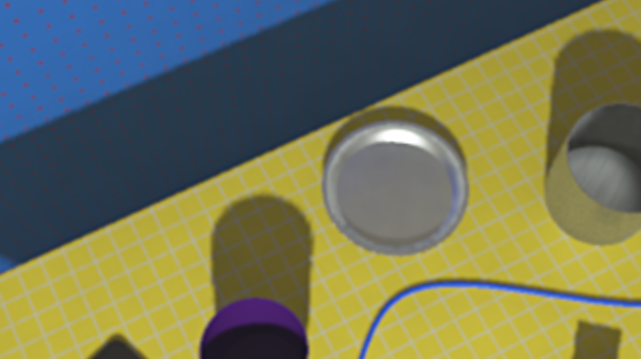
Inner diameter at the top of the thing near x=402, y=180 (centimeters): 14.7
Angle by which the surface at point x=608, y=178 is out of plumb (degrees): 90
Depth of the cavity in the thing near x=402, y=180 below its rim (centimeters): 1.5
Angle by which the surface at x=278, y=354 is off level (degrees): 1
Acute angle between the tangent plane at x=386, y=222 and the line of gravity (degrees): 90
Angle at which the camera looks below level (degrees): 65
